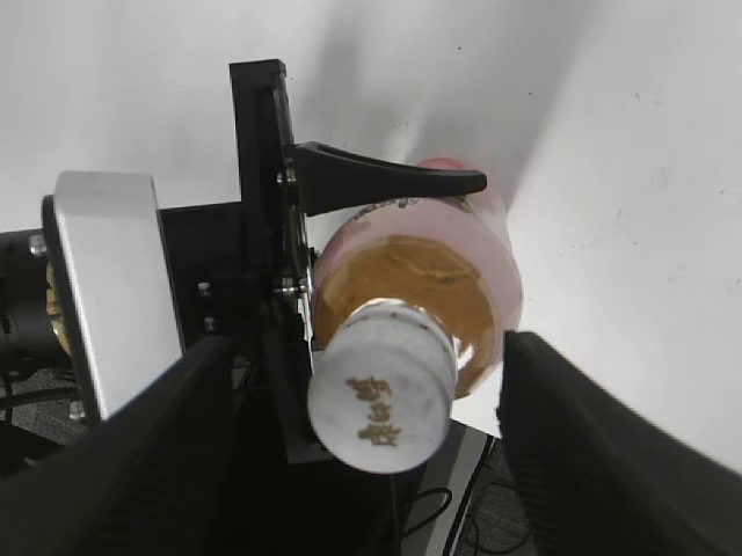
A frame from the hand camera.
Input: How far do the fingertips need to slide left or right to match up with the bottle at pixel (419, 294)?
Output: right 1.3 centimeters
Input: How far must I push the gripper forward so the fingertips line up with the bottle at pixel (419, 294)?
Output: 2.2 centimeters
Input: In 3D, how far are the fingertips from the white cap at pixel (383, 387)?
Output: 1.2 centimeters
